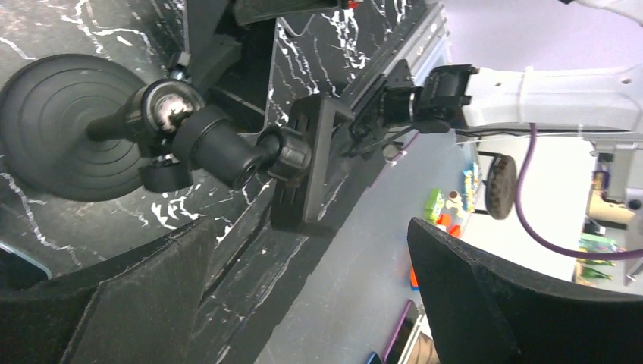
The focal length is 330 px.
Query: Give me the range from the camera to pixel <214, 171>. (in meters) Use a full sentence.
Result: The estimated depth of pixel <214, 171> from the camera is 0.125 m.
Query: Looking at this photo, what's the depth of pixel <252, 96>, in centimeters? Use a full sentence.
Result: The estimated depth of pixel <252, 96> from the camera is 30.1 cm.
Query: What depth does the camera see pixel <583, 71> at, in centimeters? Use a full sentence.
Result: In camera coordinates, pixel <583, 71> has a depth of 37.3 cm.
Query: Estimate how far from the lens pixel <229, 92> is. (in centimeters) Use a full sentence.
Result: The camera is separated from pixel <229, 92> by 29.9 cm.
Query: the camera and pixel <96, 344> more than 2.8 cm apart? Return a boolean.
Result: true
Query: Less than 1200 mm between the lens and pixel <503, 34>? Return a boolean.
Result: true
